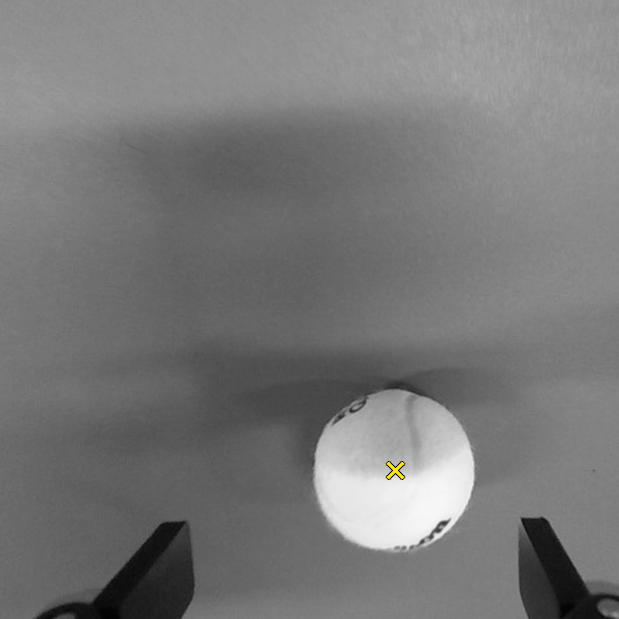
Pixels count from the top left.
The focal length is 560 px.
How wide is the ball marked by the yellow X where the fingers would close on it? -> 6.4 centimetres
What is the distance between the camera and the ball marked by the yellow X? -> 20.6 centimetres
